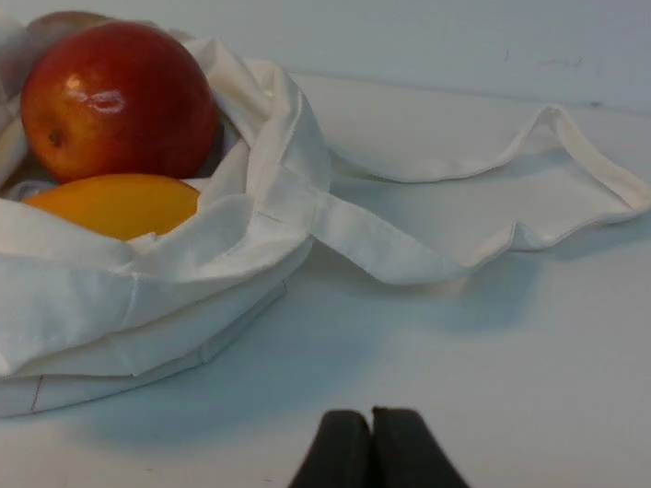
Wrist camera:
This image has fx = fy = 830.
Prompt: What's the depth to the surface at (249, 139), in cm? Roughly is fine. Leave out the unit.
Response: 38

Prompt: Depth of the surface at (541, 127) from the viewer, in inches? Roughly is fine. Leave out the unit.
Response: 21

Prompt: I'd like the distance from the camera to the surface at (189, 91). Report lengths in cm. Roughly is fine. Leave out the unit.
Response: 38

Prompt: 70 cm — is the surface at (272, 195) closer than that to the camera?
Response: Yes.

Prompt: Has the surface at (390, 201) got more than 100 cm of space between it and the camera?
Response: No.

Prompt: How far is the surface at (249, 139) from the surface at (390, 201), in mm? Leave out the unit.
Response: 114

